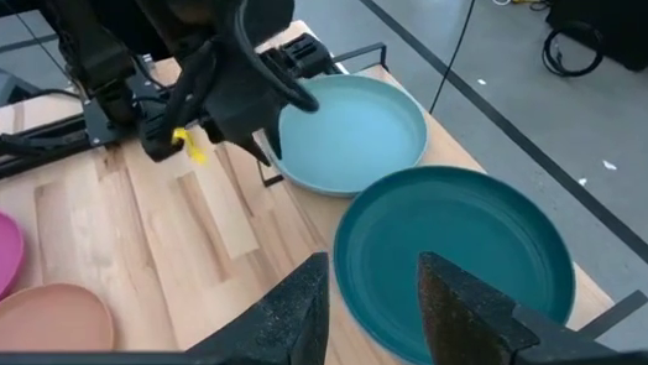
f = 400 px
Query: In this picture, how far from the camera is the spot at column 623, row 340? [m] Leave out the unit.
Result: 1.21
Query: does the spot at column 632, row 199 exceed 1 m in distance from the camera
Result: Yes
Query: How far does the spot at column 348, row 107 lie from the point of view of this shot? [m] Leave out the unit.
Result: 0.51
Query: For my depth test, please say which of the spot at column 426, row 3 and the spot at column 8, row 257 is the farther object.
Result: spot at column 426, row 3
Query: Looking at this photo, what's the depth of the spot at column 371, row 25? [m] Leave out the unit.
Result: 2.46
